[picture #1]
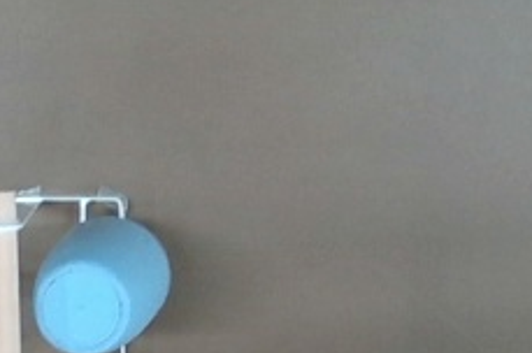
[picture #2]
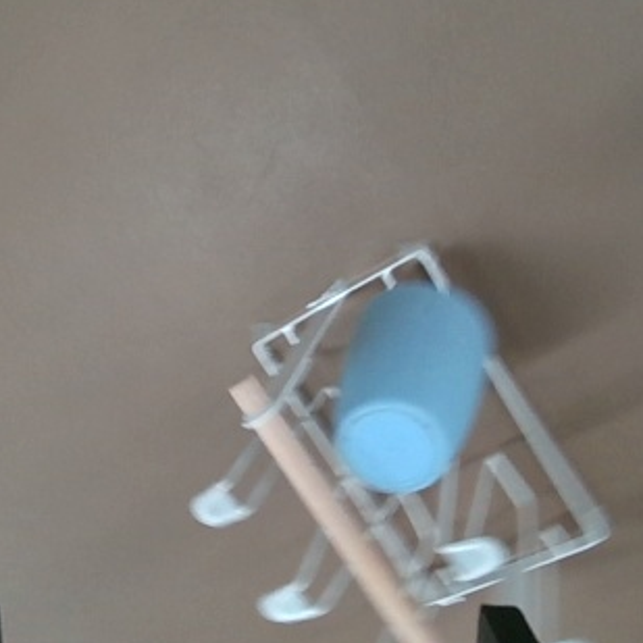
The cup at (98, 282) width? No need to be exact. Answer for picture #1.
Just about 68 mm.
